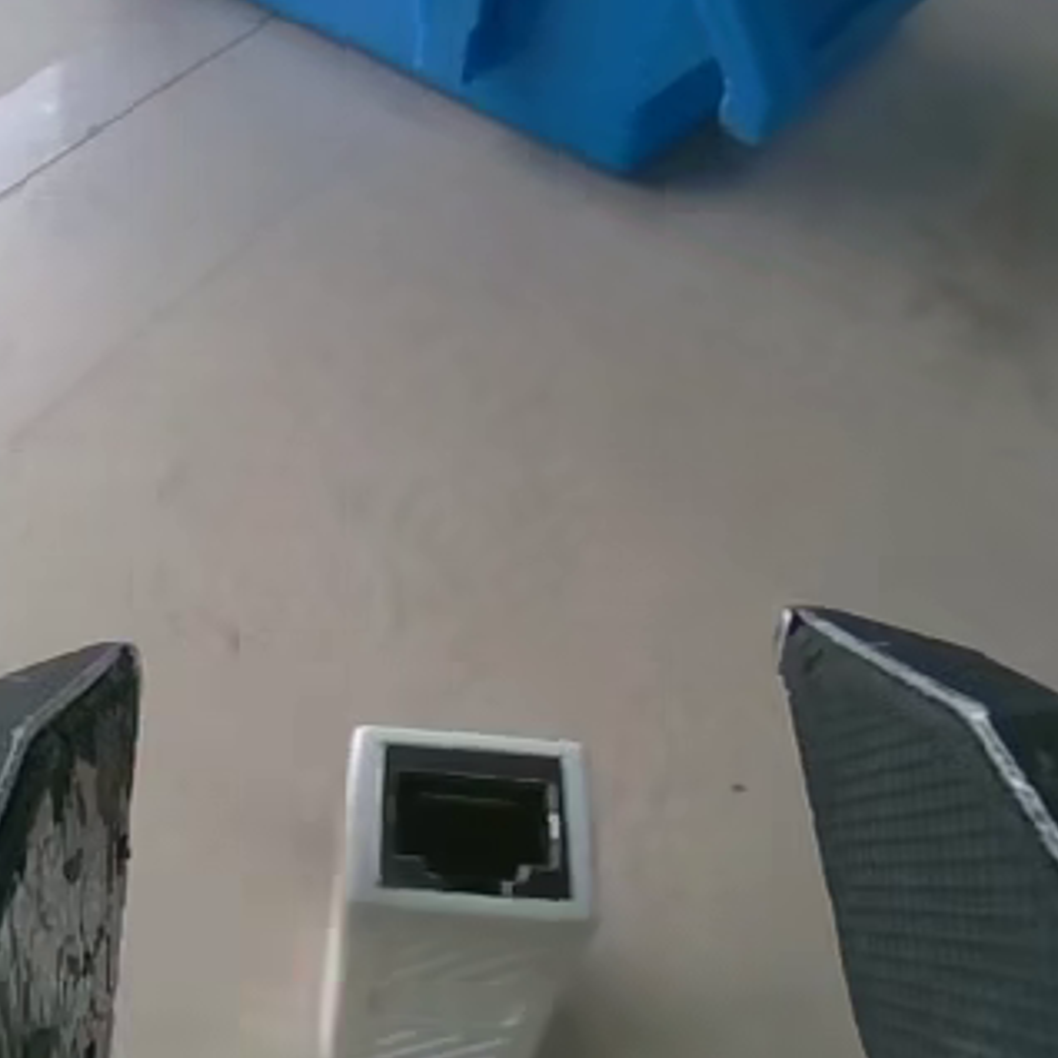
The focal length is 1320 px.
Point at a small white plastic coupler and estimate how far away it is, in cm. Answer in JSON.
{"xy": [460, 899], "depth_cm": 10.4}
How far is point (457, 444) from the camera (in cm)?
18.5
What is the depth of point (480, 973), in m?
0.112
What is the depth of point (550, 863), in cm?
10.9
